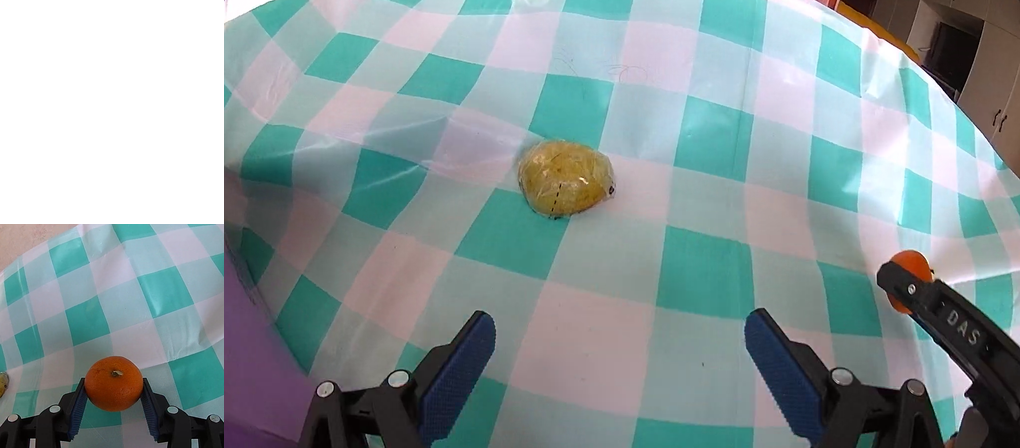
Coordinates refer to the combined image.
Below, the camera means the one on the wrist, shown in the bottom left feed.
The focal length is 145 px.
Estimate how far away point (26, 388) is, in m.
0.187
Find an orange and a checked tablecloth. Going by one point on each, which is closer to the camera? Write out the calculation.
Orange: at (114, 383), depth: about 9.5 cm
Checked tablecloth: at (160, 294), depth: about 16.3 cm
Depths: 9.5 < 16.3
Closer to the camera: orange
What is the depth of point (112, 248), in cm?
16.8
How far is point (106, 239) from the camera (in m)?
0.171
